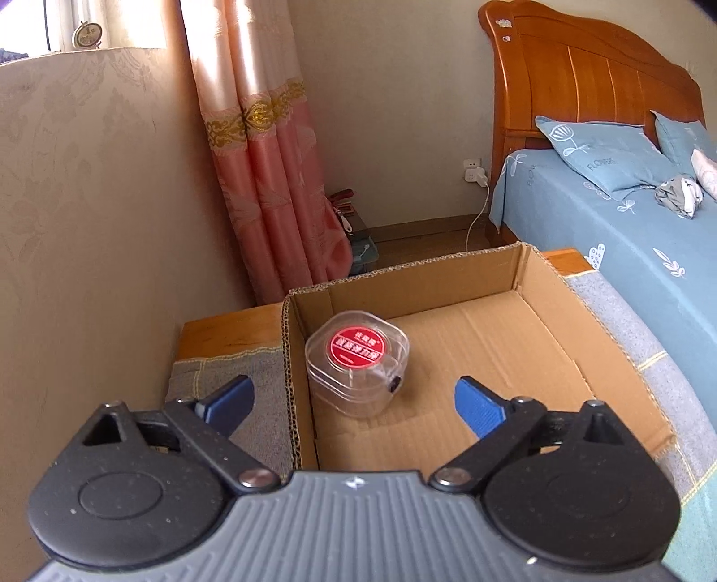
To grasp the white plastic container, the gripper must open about 3 inches.
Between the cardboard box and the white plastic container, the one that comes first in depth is the white plastic container.
